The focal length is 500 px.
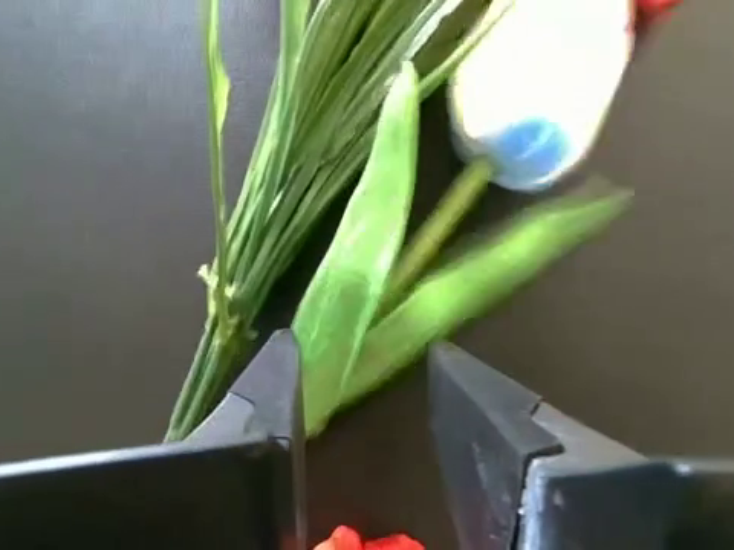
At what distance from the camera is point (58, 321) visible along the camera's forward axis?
14.4 cm

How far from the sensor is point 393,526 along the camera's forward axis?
0.422 feet

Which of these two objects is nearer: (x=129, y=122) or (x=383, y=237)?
(x=383, y=237)

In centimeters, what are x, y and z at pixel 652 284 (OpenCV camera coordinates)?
(7.2, 0.2, 12.7)

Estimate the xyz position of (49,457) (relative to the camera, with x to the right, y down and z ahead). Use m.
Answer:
(-0.093, 0.054, 0.141)

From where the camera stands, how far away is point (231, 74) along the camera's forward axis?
0.144 m

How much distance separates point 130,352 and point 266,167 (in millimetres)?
67

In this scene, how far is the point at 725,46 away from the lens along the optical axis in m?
0.131

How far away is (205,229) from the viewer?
141 mm

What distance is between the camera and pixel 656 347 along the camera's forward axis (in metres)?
0.126

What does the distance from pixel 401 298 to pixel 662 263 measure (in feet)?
0.218

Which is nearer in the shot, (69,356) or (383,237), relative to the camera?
(383,237)

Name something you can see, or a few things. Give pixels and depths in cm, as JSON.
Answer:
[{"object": "green leaf", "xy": [364, 262], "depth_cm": 11.4}]

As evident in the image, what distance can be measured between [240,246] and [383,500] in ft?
0.251

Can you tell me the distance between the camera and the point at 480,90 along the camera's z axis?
0.129m

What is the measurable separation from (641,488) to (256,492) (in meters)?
0.031

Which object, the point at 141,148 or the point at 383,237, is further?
the point at 141,148

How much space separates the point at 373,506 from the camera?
13.0cm
